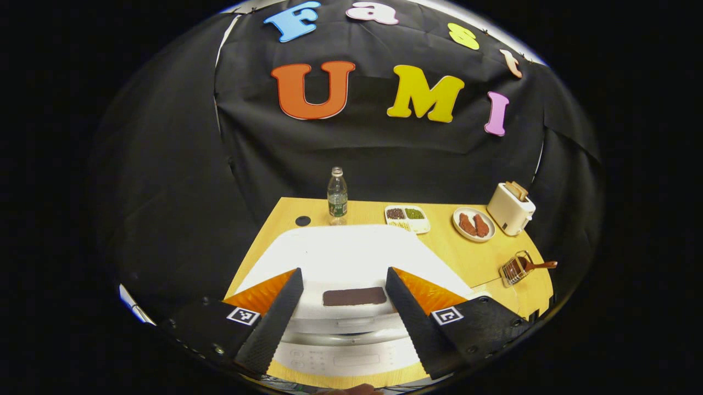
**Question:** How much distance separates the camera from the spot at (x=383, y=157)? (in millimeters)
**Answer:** about 787 millimeters

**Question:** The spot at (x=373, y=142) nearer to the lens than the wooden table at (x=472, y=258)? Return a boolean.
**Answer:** false

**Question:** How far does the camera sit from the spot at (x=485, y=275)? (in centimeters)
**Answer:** about 38.3 centimeters

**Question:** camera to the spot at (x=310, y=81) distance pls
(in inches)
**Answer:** about 21.0 inches

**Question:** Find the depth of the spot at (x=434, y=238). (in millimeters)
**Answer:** about 552 millimeters

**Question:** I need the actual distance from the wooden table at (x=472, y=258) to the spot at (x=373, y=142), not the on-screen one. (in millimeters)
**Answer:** about 660 millimeters

